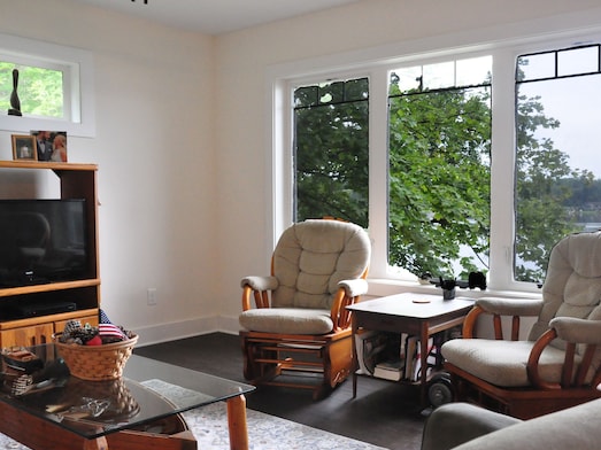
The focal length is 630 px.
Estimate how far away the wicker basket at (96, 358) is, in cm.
240.6
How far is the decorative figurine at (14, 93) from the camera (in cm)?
426.2
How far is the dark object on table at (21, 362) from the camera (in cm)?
258.4
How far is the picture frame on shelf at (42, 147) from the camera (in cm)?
415.2
